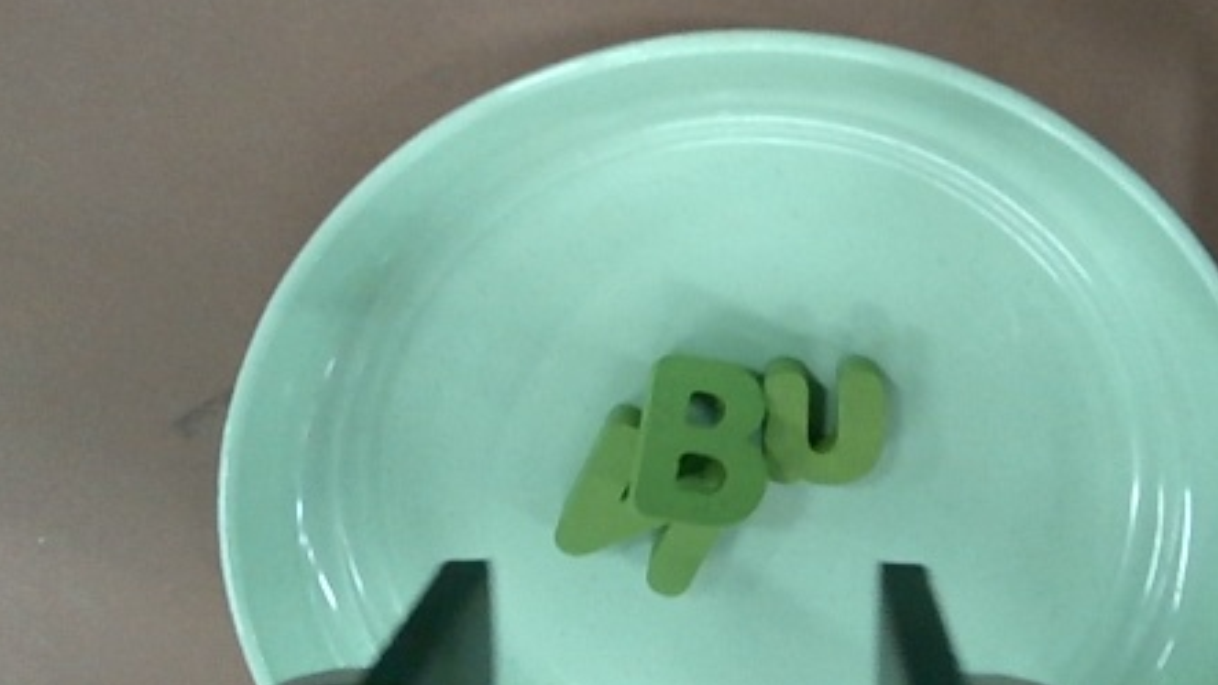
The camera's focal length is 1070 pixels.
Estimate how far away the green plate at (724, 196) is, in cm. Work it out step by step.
True span ≈ 19.1 cm
Edge pixels: (251, 667), (1206, 257)
Span in pixels = √((1206 − 251)² + (667 − 257)²) = 1039 px
Depth = focal length × true span / span in pixels = 1070 × 19.1 / 1039 = 19.7 cm
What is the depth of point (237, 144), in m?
0.205
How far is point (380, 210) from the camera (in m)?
0.180
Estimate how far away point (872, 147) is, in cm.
18.9
